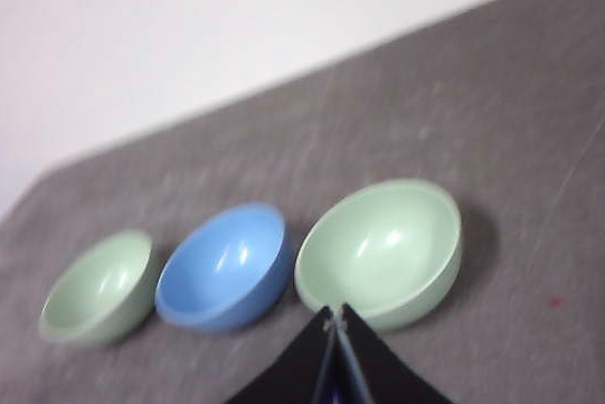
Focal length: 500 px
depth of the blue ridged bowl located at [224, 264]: 52.2 centimeters
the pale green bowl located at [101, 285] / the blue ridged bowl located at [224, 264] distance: 16.4 centimeters
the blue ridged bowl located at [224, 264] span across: 13.0 centimeters
